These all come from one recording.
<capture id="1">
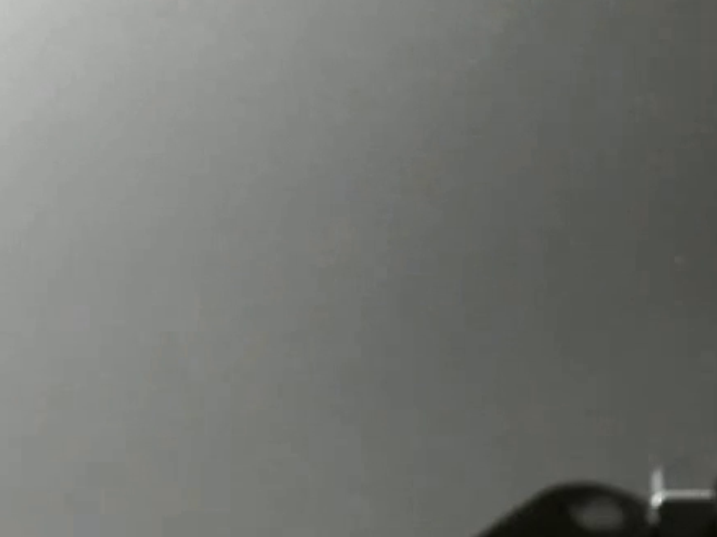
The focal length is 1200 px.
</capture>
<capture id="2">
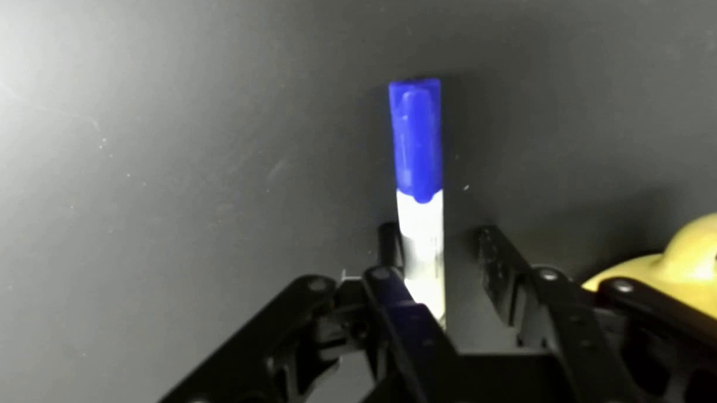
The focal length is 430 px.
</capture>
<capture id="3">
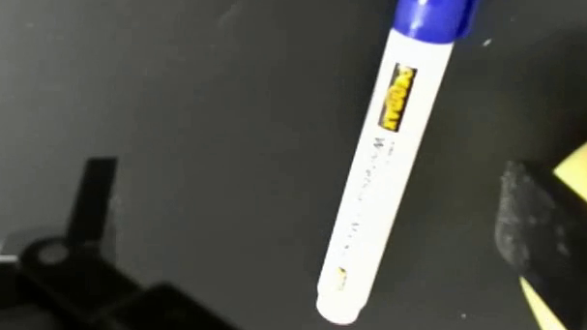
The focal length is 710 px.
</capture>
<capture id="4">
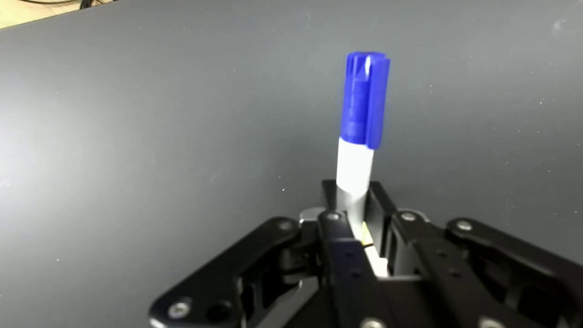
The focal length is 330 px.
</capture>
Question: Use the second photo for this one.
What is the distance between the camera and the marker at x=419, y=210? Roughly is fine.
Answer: 6 in

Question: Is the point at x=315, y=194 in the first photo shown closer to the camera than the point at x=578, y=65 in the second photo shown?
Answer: no

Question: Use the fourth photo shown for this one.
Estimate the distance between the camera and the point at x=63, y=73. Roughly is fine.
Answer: 13 in

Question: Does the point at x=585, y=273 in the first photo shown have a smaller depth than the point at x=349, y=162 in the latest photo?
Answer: no

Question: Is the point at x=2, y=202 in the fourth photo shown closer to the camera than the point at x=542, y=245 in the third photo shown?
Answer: no

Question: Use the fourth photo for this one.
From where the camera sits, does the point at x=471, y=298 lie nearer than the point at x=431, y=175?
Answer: yes

